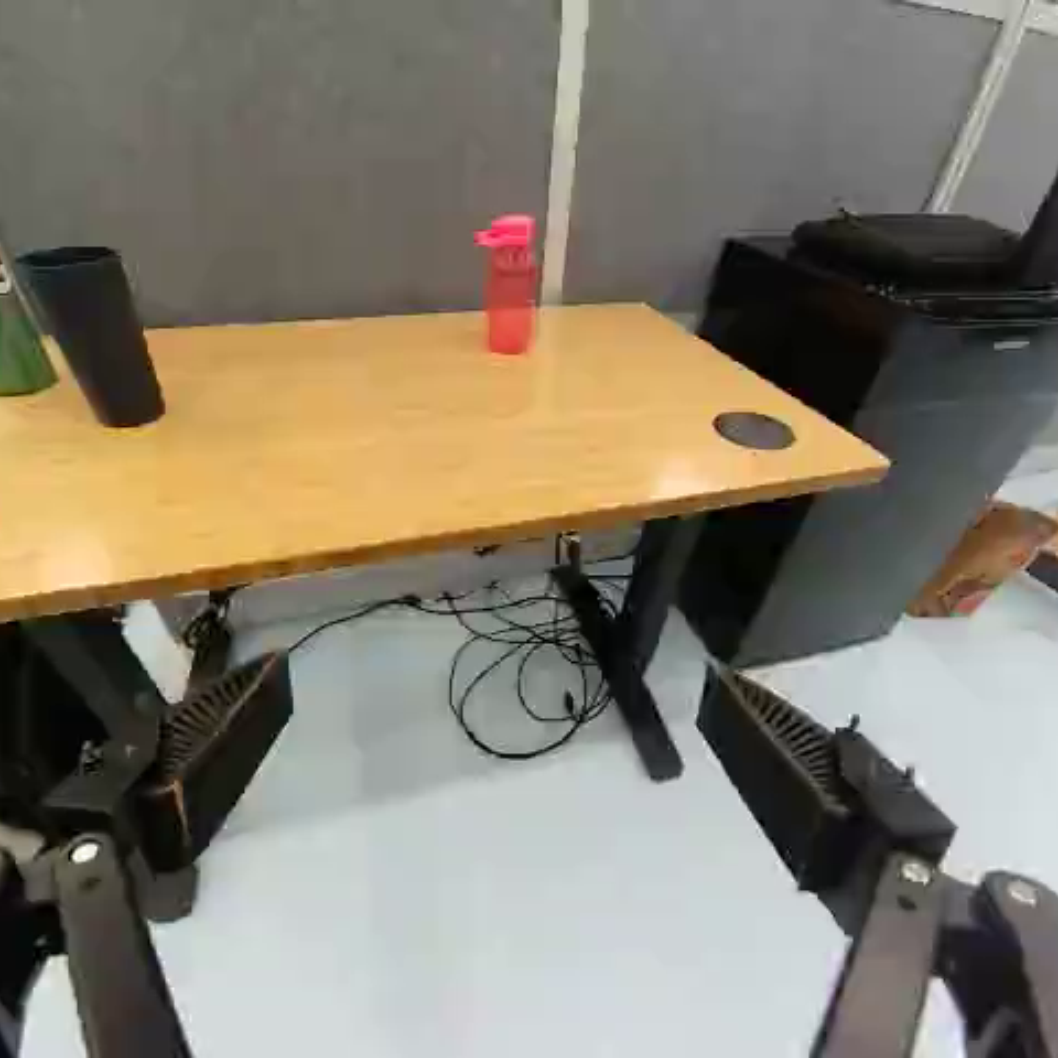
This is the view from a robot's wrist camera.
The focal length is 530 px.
Would the pink-red bottle at 510,292 lead if the pink-red bottle at 510,292 and the black cup got reeled in toward the camera together?
=> no
Was the camera aimed too far left to have the black cup centred?
=> no
Starting at the camera, which would the arm touch after the shorter straight move, the black cup or the pink-red bottle at 510,292?
=> the black cup
Does a tool sliding straight from the black cup to the pink-red bottle at 510,292 move toward the image's right edge?
=> yes
